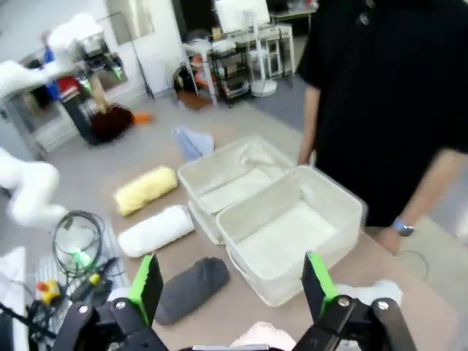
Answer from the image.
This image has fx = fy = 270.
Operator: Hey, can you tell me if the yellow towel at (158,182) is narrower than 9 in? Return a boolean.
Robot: True
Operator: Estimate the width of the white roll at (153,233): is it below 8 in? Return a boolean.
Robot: True
